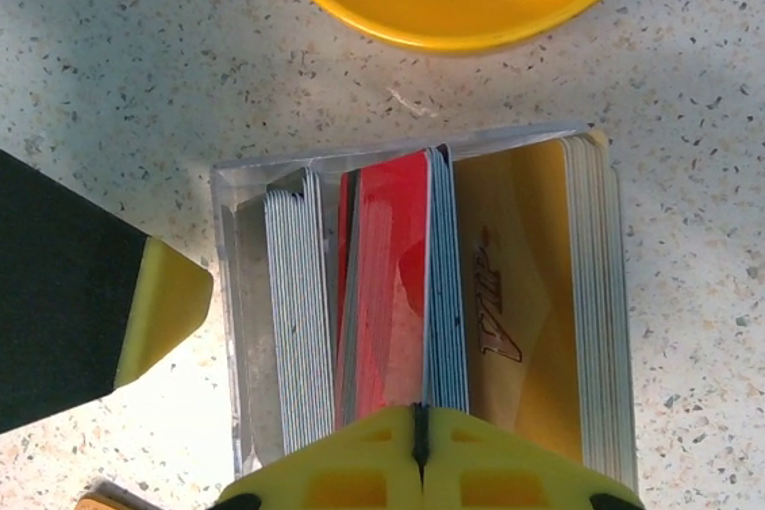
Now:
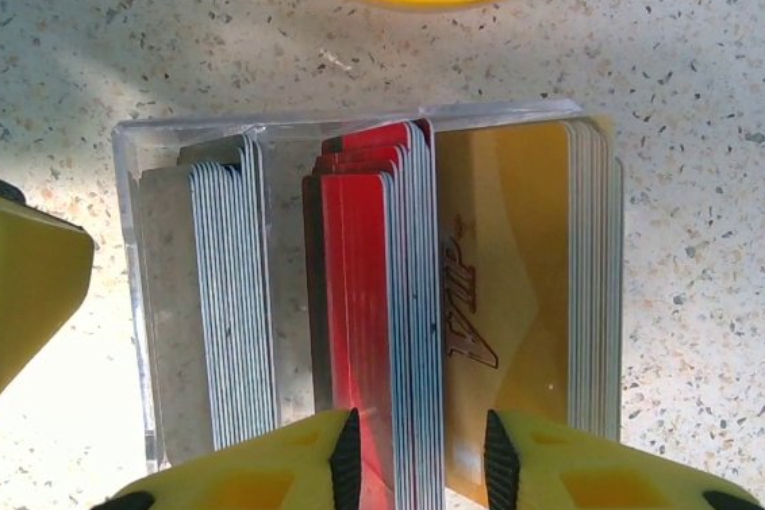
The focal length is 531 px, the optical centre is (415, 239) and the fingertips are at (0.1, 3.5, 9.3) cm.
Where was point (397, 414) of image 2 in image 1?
[427, 400]
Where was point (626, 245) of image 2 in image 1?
[680, 264]
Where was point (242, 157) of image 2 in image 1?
[304, 185]
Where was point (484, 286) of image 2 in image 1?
[507, 289]
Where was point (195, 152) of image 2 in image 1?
[275, 185]
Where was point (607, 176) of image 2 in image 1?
[603, 185]
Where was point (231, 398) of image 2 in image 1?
[296, 388]
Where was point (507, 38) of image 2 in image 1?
[554, 75]
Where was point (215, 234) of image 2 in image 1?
[284, 248]
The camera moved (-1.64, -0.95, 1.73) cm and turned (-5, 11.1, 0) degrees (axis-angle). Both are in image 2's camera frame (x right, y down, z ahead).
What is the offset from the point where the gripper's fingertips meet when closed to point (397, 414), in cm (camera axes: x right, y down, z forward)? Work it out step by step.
In image 1: (427, 400)
Lens distortion: small
With the camera's turn undone = (427, 400) rotated by (5, -11.1, 0) degrees = (324, 352)
Parallax in x = 324 - 397 = -73 px
Pixels from centre = 324 - 415 = -91 px
Depth = (focal length * move right - pixels from centre * move ahead) / parallax = (531 * (-1.64) - (-91) * 1.73) / (-73) = (-870.84 - (-157.43)) / (-73) = -713.41 / (-73) = 9.8 cm
Right of the camera = (x - centre x) * depth / focal length = (397 - 415) * 9.8 / 531 = -0.3 cm
Down from the camera = (y - centre y) * depth / focal length = (414 - 239) * 9.8 / 531 = 3.2 cm
From the fingertips = (right, down, depth) - fingertips = (-0.3, 3.2, 9.8) - (0.1, 3.5, 9.3) = (-0.4, -0.3, 0.5) cm
Would the fingertips close on that exact spot? maybe
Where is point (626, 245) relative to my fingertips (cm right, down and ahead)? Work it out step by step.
In image 1: (680, 264)
Lens distortion: small
With the camera's turn undone = (680, 264) rotated by (5, -11.1, 0) degrees = (561, 217)
Parallax in x = 561 - 626 = -65 px
Pixels from centre = 561 - 415 = 146 px
Depth = (focal length * move right - pixels from centre * move ahead) / parallax = (531 * (-1.64) - 146 * 1.73) / (-65) = (-870.84 - 252.58) / (-65) = -1123.42 / (-65) = 17.3 cm
Right of the camera = (x - centre x) * depth / focal length = (626 - 415) * 17.3 / 531 = 6.9 cm
Down from the camera = (y - centre y) * depth / focal length = (245 - 239) * 17.3 / 531 = 0.2 cm
From the fingertips = (right, down, depth) - fingertips = (6.9, 0.2, 17.3) - (0.1, 3.5, 9.3) = (6.8, -3.3, 8.0) cm
Would the fingertips close on that exact spot? no
